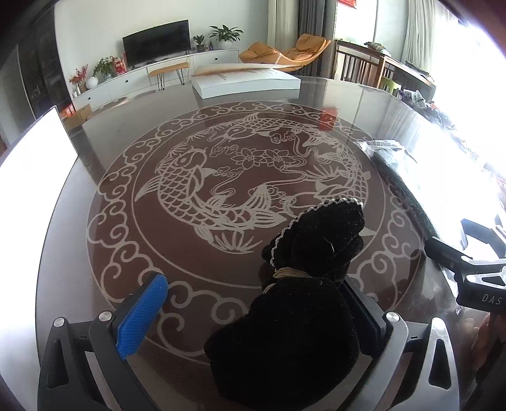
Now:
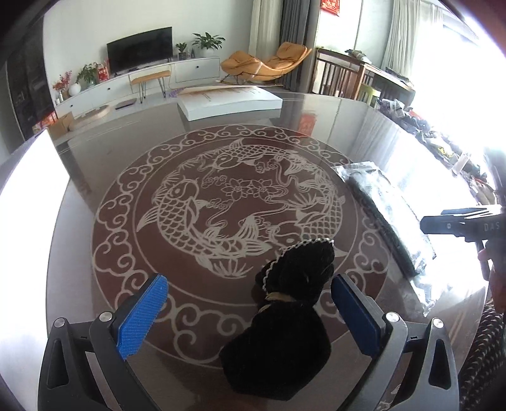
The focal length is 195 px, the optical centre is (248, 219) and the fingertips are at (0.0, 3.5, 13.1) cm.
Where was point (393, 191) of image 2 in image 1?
[421, 171]
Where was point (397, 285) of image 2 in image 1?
[429, 276]
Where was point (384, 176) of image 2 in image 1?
[411, 156]
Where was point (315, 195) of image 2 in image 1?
[337, 168]
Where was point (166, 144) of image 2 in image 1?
[177, 118]
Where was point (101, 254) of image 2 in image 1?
[96, 226]
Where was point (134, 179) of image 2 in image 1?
[140, 151]
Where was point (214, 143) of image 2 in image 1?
[228, 116]
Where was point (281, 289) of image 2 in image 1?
[294, 263]
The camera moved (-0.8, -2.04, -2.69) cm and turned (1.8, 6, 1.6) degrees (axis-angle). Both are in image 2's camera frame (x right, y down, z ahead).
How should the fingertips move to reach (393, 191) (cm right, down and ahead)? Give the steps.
Same point in image 1: (421, 171)
Lens distortion: too large to triangulate
Estimated depth ≈ 22.0 cm
Right of the camera ≈ 20.8 cm
Down from the camera ≈ -4.1 cm
Offset = (right, down, depth) − fingertips = (20.8, -4.1, 22.0) − (0.0, 3.5, 13.1) = (20.8, -7.6, 8.9) cm
Between the fingers? no
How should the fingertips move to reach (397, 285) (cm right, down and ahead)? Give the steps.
Same point in image 1: (429, 276)
Lens distortion: too large to triangulate
Estimated depth ≈ 14.8 cm
Right of the camera ≈ 15.3 cm
Down from the camera ≈ 6.8 cm
Offset = (right, down, depth) − fingertips = (15.3, 6.8, 14.8) − (0.0, 3.5, 13.1) = (15.3, 3.3, 1.7) cm
Between the fingers? no
